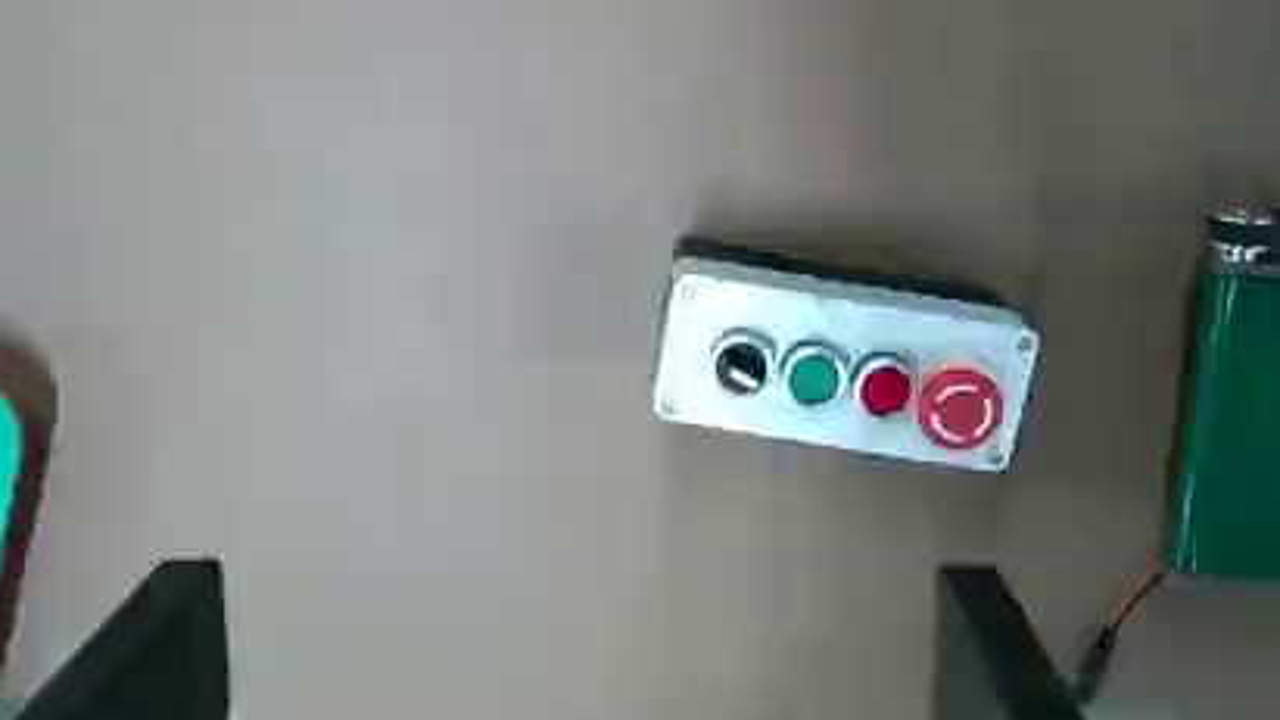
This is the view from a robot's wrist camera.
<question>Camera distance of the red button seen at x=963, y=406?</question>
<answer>The red button seen at x=963, y=406 sits about 543 millimeters away.</answer>
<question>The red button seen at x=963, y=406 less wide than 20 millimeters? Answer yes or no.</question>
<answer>no</answer>
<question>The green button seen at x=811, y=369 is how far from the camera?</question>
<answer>Depth: 548 millimeters.</answer>
